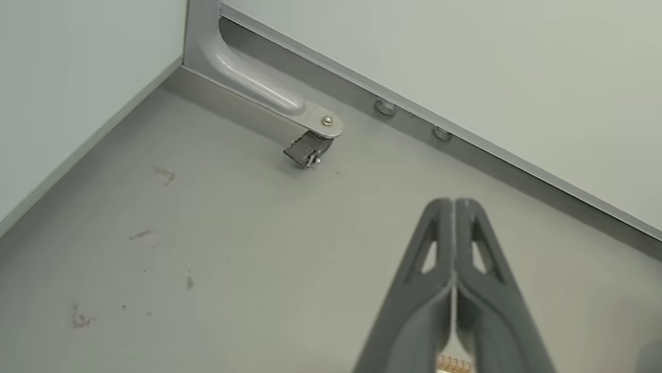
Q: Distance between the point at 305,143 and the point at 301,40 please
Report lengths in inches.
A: 6.7 in
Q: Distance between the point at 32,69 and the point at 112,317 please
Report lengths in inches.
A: 9.4 in
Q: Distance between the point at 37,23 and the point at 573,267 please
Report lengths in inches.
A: 29.2 in
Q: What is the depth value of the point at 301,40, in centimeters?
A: 70.0 cm
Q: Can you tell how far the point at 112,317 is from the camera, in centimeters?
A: 49.5 cm
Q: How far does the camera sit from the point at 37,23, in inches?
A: 14.0 in
